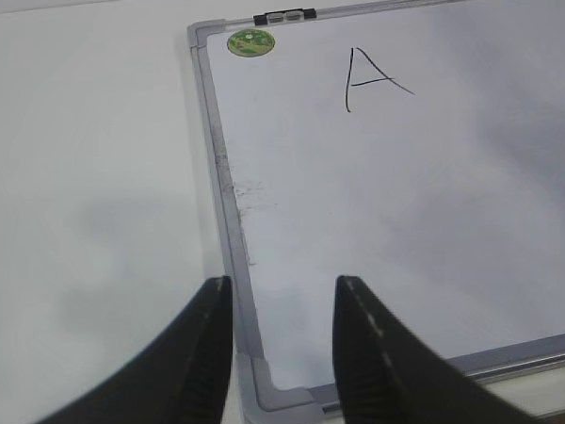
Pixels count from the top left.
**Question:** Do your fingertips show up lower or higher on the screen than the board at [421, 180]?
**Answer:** lower

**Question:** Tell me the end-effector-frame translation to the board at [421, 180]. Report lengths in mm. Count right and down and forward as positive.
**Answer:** [122, 61, 276]

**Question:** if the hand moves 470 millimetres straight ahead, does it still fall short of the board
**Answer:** no

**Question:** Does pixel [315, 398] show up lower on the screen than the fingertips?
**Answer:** yes

